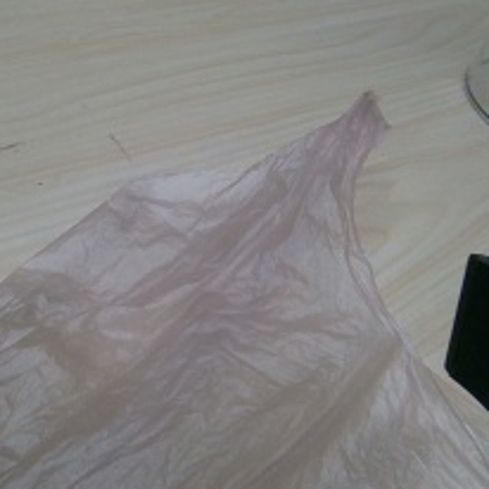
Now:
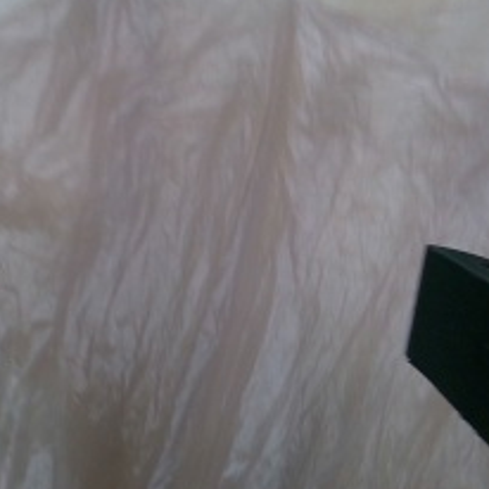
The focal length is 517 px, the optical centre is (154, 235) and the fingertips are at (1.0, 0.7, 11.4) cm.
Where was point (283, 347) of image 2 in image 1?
out of view
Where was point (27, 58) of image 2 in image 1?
[161, 238]
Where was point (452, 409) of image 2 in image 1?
out of view
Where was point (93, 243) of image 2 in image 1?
[104, 417]
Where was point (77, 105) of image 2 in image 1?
[172, 299]
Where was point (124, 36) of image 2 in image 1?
[244, 274]
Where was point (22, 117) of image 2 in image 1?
[125, 277]
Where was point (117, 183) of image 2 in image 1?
[158, 383]
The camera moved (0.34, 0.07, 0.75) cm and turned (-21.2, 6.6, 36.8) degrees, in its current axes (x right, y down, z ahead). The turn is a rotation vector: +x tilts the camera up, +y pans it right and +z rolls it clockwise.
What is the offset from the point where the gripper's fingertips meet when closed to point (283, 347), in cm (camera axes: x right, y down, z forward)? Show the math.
Same point in image 1: out of view, so can't triangulate
Estimated depth ≈ 13.7 cm
Right of the camera = (x - centre x) · depth / focal length = (283 - 154) · 13.7 / 517 = 3.4 cm
Down from the camera = (y - centre y) · depth / focal length = (347 - 235) · 13.7 / 517 = 3.0 cm
Offset = (right, down, depth) - fingertips = (3.4, 3.0, 13.7) - (1.0, 0.7, 11.4) = (2.4, 2.3, 2.3) cm
Between the fingers? no
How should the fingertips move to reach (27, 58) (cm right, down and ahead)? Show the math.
Same point in image 1: (161, 238)
Lens distortion: small
With the camera's turn undone = (161, 238) rotated by (21.2, -6.6, -36.8) degrees = (41, 66)
Parallax in x = 41 - 27 = 14 px
Pixels from centre = 41 - 154 = -113 px
Depth = (focal length · move right - pixels from centre · move ahead) / parallax = (517 · 0.34 - (-113) · 0.75) / 14 = (175.78 - (-84.75)) / 14 = 260.53 / 14 = 18.6 cm
Right of the camera = (x - centre x) · depth / focal length = (27 - 154) · 18.6 / 517 = -4.6 cm
Down from the camera = (y - centre y) · depth / focal length = (58 - 235) · 18.6 / 517 = -6.4 cm
Offset = (right, down, depth) - fingertips = (-4.6, -6.4, 18.6) - (1.0, 0.7, 11.4) = (-5.6, -7.1, 7.2) cm
Between the fingers? no
